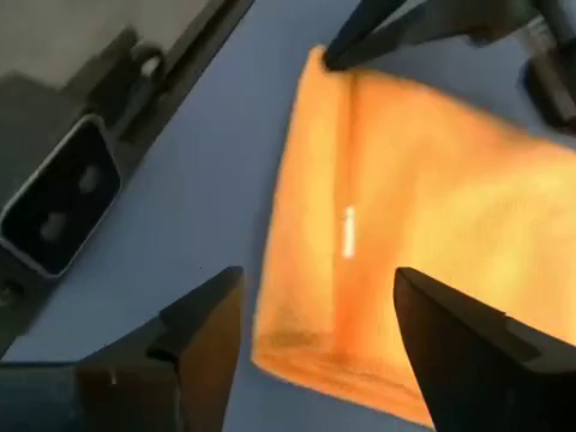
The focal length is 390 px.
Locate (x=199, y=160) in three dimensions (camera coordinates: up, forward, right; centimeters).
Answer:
(2.5, 17.3, -3.9)

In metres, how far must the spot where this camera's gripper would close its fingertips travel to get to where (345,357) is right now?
0.05

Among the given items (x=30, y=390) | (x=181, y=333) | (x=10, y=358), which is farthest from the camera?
(x=10, y=358)

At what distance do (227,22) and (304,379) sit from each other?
0.18 metres

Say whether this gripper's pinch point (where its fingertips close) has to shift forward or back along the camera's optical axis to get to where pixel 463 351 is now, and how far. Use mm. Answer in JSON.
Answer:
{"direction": "back", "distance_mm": 36}

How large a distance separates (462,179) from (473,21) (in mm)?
71

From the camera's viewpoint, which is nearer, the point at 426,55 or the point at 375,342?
the point at 375,342

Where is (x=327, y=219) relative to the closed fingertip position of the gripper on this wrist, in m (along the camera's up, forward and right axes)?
(0.018, 0.054, 0.008)

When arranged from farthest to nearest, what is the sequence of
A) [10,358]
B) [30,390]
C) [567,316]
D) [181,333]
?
[567,316], [10,358], [181,333], [30,390]

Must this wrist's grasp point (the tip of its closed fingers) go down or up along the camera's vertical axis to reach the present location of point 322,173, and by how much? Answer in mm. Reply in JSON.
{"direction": "up", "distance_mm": 37}

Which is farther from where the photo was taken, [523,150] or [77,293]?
[523,150]

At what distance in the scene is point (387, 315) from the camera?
15.4cm

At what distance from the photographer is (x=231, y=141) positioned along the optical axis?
182 mm

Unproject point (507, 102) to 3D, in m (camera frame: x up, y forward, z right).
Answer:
(0.071, 0.244, 0.136)

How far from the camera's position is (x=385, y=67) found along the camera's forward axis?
22.5 centimetres

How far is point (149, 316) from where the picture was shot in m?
0.14

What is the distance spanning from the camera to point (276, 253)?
0.15m

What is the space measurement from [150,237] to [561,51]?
19.0 centimetres

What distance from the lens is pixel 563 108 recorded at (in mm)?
181

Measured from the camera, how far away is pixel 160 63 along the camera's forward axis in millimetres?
190

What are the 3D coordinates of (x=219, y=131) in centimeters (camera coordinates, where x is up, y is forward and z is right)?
(4.0, 18.2, -3.2)

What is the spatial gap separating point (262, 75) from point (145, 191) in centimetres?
9.0

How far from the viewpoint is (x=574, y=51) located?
165 millimetres

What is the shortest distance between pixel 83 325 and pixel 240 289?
0.07 metres

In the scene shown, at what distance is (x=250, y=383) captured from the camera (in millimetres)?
140

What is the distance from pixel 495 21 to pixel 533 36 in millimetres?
23

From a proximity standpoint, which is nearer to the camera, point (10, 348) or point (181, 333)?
point (181, 333)
